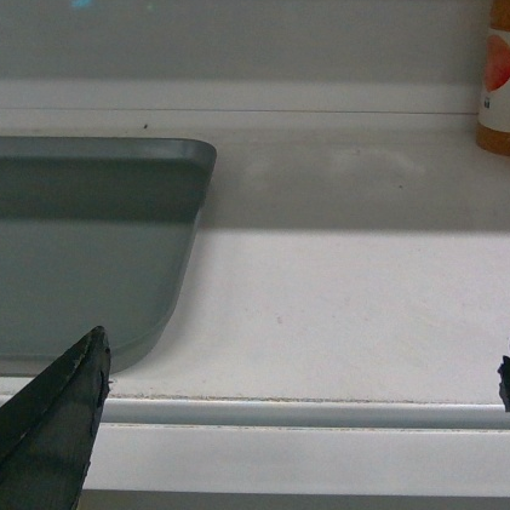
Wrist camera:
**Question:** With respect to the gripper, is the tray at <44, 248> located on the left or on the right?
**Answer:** left

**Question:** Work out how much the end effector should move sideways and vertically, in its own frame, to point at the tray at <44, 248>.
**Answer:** 5.5 inches to the left; 3.4 inches down

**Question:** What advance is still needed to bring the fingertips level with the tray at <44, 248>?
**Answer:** 6.5 inches

